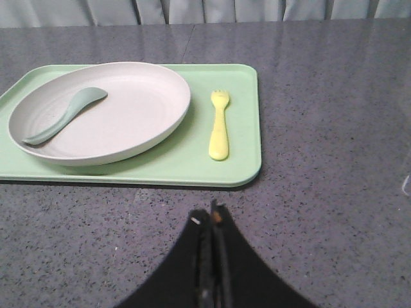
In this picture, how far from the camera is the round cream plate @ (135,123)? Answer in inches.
16.4 inches
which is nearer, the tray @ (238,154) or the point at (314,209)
the point at (314,209)
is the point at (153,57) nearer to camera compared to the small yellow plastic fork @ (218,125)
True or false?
false
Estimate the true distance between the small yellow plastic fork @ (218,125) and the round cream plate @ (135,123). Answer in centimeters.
11.1 centimeters
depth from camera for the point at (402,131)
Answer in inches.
14.8 inches
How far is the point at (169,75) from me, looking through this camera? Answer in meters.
0.462 meters
